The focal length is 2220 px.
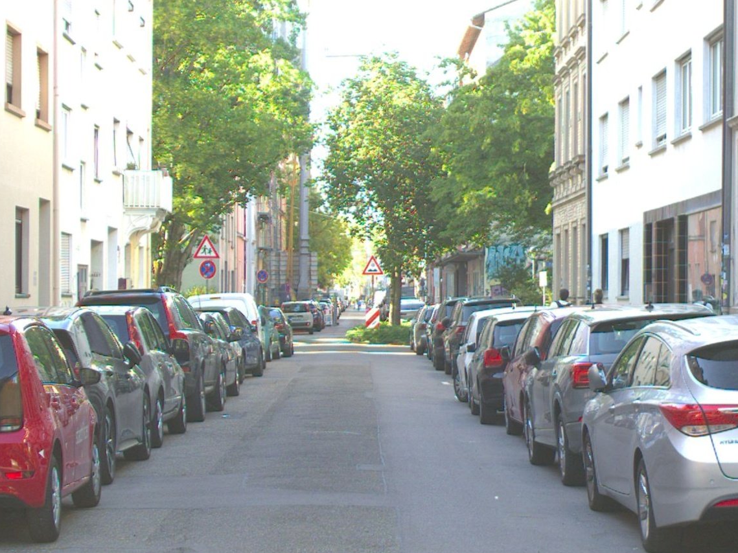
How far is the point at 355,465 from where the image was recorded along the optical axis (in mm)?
20674

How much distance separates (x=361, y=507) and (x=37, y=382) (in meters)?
3.31

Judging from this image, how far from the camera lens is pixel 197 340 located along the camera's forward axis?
1024 inches

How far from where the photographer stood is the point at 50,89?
141 ft

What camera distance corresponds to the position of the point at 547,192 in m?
67.6

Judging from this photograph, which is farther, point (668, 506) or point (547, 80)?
point (547, 80)

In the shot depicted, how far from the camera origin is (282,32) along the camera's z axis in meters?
72.5

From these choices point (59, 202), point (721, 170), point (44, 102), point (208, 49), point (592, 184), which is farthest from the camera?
point (208, 49)

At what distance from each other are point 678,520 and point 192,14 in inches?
2310

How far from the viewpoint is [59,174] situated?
4409 centimetres

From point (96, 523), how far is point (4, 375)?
1852 mm

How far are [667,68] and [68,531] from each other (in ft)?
98.2

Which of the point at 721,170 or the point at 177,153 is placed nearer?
the point at 721,170

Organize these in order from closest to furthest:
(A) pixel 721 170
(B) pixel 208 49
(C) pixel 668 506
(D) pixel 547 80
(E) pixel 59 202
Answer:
(C) pixel 668 506, (A) pixel 721 170, (E) pixel 59 202, (D) pixel 547 80, (B) pixel 208 49

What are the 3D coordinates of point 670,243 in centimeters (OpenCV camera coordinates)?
(584, -63, 4290)

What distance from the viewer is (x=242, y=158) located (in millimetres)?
71488

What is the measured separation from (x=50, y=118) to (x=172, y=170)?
56.1 feet

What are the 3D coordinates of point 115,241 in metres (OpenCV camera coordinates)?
(-6.33, -0.87, 55.59)

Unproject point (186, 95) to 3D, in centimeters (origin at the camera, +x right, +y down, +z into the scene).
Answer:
(-598, -589, 7286)

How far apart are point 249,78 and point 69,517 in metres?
63.1

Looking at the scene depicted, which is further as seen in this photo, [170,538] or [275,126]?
[275,126]

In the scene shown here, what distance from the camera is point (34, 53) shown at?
41.9 meters

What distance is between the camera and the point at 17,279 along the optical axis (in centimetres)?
3924
